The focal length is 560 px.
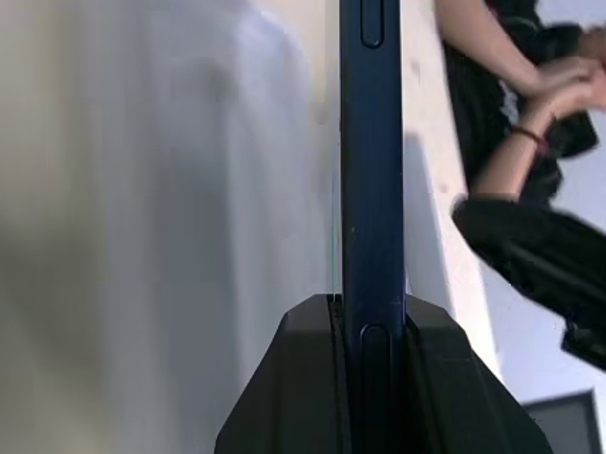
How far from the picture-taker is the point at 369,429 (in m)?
0.070

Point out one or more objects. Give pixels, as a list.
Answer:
- seated person (535, 75)

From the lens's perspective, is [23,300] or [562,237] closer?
[23,300]

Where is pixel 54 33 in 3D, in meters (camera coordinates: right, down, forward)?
(-0.058, -0.045, 0.134)

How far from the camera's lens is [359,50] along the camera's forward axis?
8.3 centimetres

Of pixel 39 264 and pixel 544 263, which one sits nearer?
pixel 39 264

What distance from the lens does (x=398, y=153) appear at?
8.0 cm

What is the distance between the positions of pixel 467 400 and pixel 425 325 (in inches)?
0.64

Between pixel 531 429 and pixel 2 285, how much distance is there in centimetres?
9.8

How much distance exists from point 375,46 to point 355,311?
0.039 meters

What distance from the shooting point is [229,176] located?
188 mm

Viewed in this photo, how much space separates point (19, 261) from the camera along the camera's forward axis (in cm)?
11.3

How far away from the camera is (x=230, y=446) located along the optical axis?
0.062 m

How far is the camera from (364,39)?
8.3cm

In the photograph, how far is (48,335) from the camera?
0.116 meters

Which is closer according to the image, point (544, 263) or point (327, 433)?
point (327, 433)

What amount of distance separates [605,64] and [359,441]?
1147 millimetres

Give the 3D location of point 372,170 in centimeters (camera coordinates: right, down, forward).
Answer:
(1.0, -0.8, 7.9)
